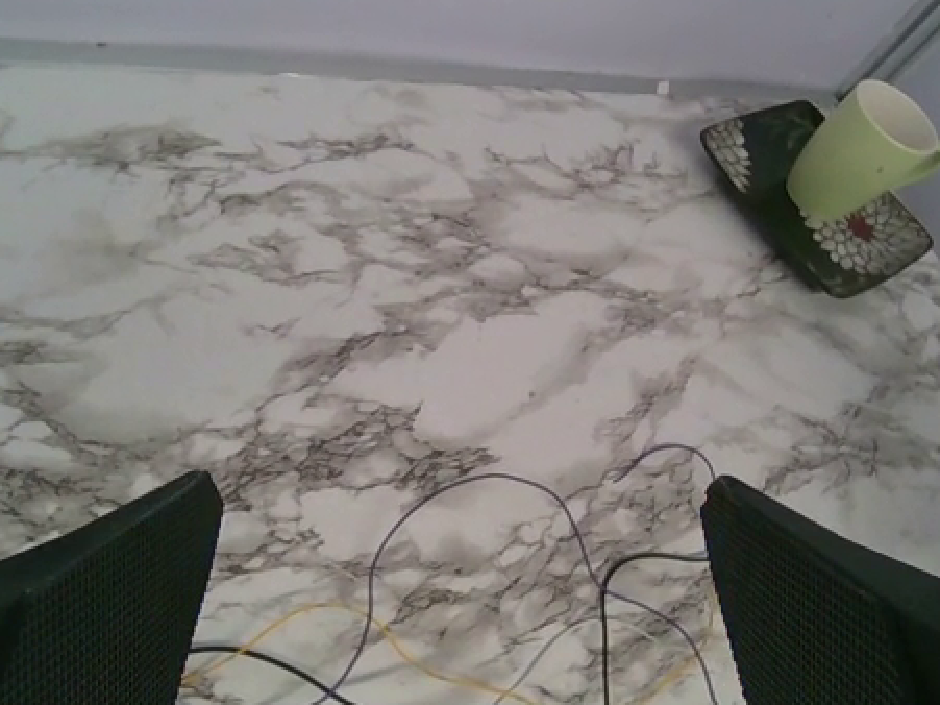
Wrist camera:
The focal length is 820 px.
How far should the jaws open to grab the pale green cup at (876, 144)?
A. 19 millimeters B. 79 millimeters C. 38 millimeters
B
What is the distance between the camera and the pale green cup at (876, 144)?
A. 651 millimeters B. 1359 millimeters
A
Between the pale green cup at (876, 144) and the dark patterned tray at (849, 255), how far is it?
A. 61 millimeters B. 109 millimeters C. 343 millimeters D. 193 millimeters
B
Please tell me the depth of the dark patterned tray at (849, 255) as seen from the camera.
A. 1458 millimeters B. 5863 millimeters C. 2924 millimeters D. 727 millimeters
D
